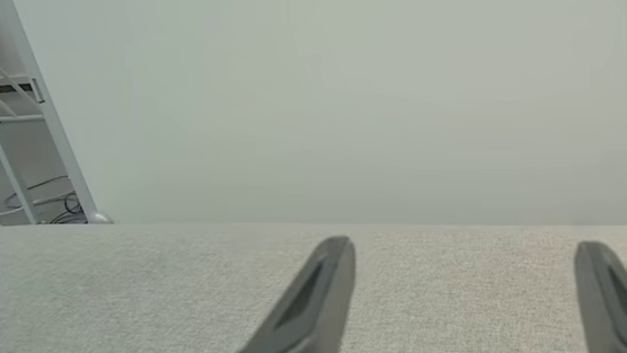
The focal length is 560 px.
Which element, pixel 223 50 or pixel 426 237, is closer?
pixel 426 237

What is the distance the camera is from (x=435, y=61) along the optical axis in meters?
0.619

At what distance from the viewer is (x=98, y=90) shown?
84.5 centimetres

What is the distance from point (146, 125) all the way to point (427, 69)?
1.367ft

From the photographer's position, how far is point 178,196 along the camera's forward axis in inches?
34.40

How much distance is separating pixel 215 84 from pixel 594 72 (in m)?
0.467

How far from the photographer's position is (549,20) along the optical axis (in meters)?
0.546

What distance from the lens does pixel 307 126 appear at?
28.72 inches

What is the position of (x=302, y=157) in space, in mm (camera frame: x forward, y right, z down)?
(753, -11, -25)

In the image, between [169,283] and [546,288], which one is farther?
[169,283]

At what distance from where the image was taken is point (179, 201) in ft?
2.880

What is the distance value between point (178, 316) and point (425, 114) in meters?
0.377

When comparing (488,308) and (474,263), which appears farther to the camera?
(474,263)

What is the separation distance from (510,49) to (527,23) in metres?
0.033

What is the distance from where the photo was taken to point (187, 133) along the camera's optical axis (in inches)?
32.00

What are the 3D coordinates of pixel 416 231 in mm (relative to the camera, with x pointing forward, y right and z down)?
(466, 88, 48)

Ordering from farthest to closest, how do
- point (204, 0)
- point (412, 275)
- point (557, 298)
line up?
point (204, 0) > point (412, 275) > point (557, 298)

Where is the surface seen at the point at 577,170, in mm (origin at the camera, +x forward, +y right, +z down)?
(599, 306, -8)

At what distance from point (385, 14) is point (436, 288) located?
0.361 metres

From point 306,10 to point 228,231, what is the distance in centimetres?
27.8

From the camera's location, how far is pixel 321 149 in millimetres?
734

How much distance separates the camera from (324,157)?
73.8 cm

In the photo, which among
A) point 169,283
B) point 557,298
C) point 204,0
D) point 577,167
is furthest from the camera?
point 204,0
